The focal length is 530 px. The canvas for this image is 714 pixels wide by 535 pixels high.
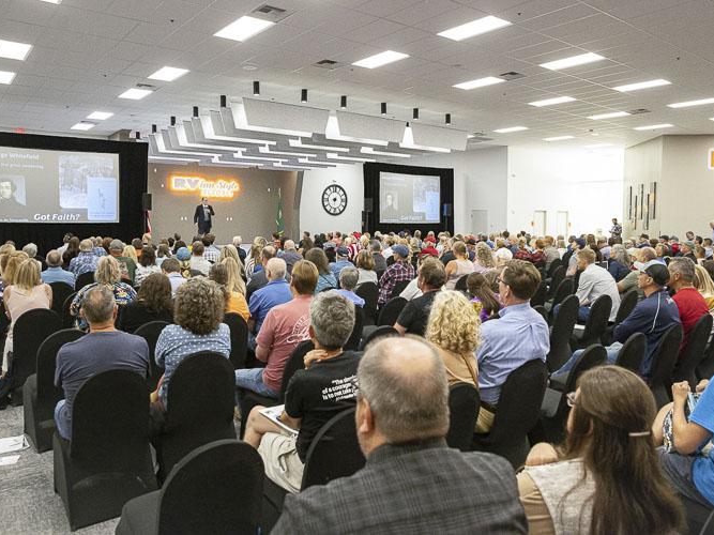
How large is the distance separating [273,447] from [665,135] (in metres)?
17.8

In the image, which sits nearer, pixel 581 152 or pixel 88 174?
pixel 88 174

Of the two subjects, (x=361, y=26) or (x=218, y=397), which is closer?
(x=218, y=397)

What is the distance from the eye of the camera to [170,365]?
2980 mm

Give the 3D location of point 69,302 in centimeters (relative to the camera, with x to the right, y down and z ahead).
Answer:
(-284, 34, 523)

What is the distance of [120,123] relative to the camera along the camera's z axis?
14782mm

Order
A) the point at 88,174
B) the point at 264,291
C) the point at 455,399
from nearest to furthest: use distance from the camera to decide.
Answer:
the point at 455,399
the point at 264,291
the point at 88,174

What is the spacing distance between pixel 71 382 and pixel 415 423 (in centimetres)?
238

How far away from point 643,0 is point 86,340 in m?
6.59

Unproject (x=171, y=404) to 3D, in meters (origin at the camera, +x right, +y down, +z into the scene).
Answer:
(-0.97, 0.72, 2.77)

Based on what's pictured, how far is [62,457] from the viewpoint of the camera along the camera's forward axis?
2.74 meters

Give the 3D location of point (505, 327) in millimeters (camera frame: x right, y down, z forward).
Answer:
(842, 342, 2986)

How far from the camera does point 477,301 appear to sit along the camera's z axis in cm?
403

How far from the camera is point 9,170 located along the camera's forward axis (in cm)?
1239

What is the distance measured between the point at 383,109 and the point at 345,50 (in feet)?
14.1

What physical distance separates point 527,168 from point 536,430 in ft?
63.2

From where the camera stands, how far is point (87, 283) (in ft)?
21.2

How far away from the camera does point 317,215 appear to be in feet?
78.6

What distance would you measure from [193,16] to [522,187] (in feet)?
54.5

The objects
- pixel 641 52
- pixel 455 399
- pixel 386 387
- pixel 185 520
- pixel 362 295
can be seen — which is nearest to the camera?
pixel 386 387

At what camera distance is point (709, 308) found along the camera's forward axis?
445 centimetres

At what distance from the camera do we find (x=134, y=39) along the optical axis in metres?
7.50

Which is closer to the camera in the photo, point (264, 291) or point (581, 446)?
point (581, 446)
